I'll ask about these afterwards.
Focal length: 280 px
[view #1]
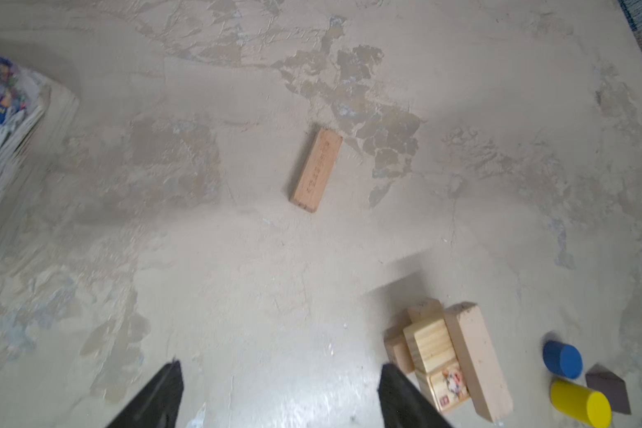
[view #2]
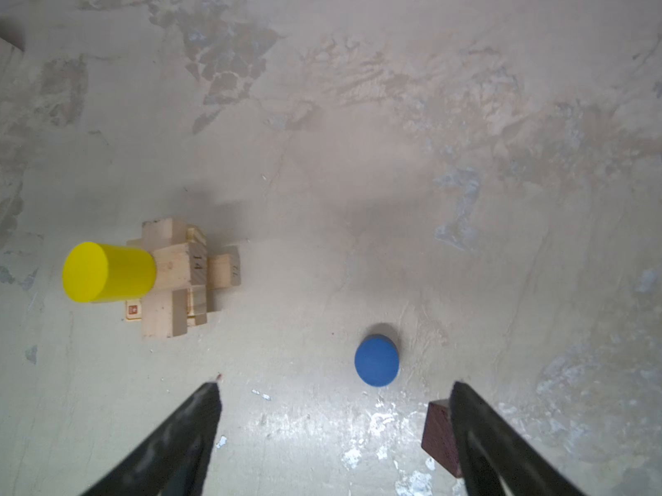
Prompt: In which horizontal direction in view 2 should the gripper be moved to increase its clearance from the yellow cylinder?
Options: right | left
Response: right

